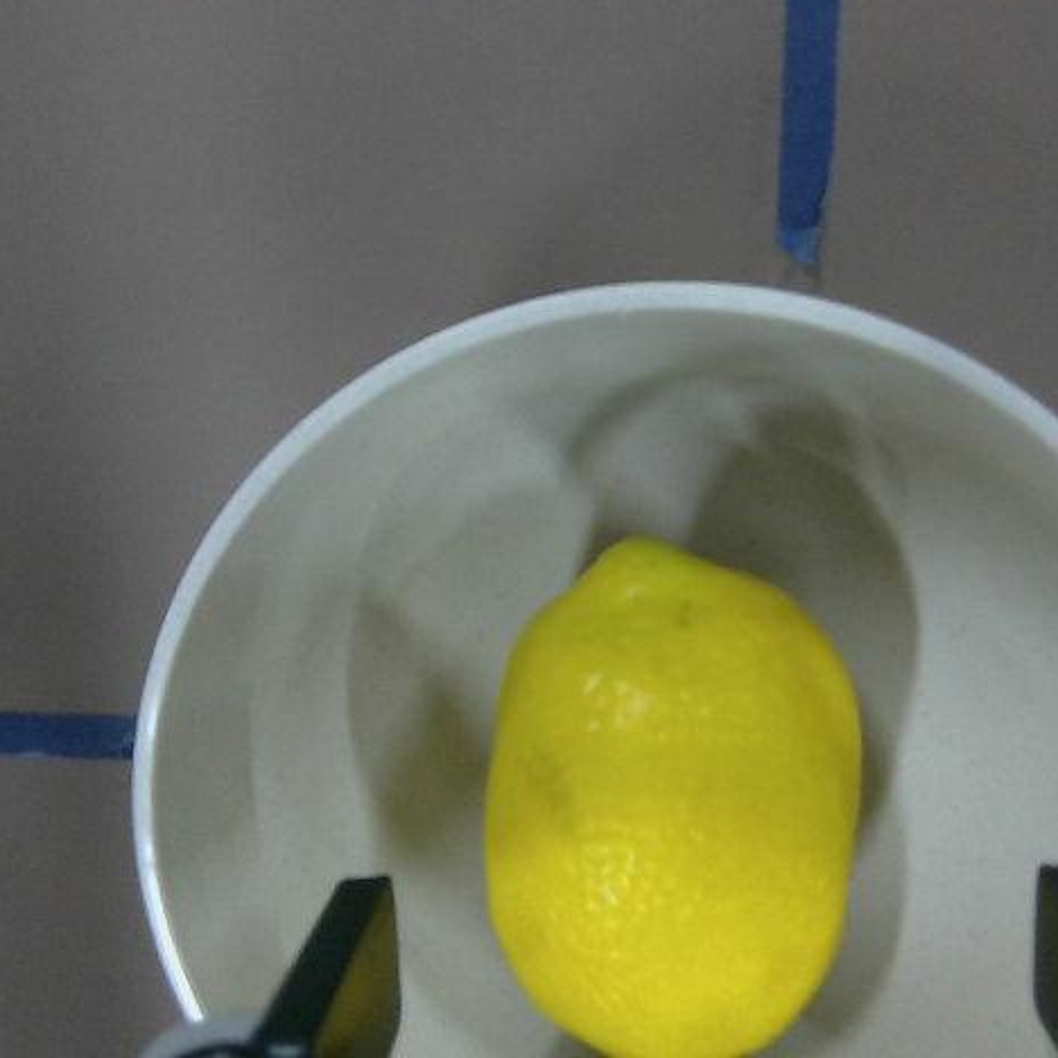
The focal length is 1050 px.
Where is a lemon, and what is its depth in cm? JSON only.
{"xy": [679, 751], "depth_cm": 15.4}
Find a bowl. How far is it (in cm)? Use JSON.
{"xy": [1011, 611], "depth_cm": 18.7}
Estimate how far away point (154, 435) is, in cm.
21.5
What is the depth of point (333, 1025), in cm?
11.6
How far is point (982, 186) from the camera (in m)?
0.194
